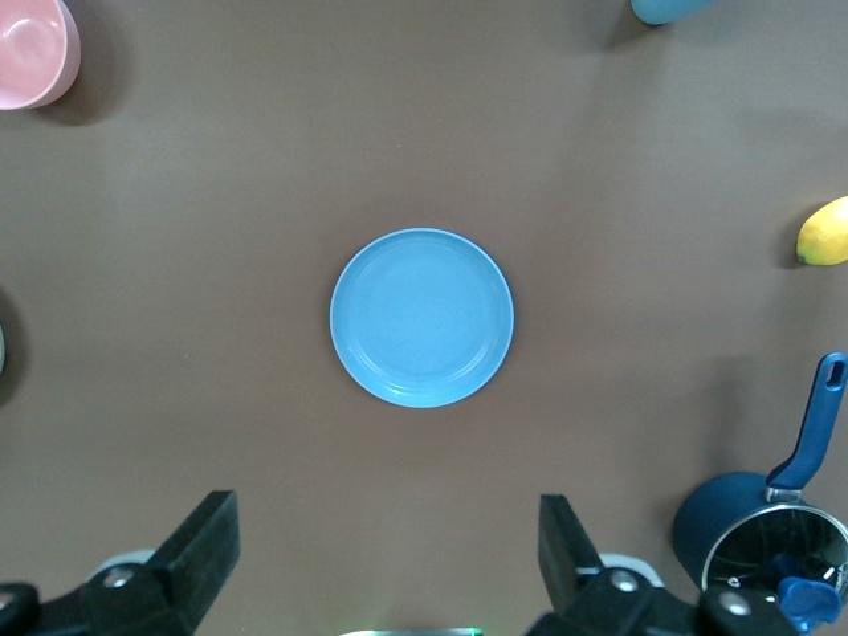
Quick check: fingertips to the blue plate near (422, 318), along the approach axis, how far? Something like 41.9 centimetres.
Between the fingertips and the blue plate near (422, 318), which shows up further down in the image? In the image, the fingertips appear further down.
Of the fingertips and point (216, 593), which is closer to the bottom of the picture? Point (216, 593) is nearer the bottom of the picture than the fingertips.
